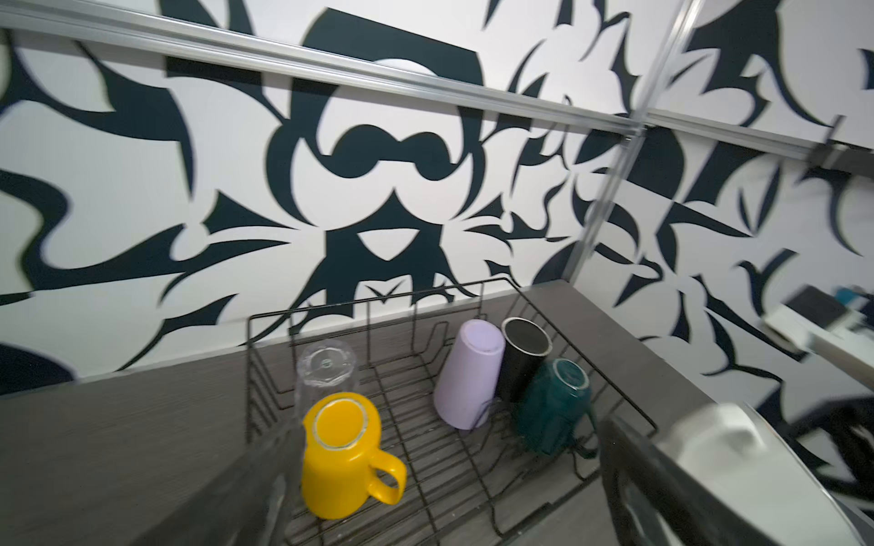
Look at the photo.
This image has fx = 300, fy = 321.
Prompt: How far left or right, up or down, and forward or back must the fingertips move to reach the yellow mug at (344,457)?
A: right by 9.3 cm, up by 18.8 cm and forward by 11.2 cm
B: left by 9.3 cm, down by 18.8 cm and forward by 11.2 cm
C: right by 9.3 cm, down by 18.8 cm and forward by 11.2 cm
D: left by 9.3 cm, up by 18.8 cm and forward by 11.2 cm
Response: B

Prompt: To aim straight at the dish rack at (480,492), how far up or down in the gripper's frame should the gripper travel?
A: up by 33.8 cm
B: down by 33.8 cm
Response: B

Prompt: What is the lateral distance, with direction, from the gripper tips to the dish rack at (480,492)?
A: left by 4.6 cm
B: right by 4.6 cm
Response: B

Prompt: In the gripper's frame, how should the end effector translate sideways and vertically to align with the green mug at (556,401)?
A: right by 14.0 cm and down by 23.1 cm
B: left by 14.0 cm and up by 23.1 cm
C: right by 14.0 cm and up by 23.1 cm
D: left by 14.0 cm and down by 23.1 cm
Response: A

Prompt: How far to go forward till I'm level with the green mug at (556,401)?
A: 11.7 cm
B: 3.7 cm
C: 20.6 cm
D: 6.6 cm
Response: C

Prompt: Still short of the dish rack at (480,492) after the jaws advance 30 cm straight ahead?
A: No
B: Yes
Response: A

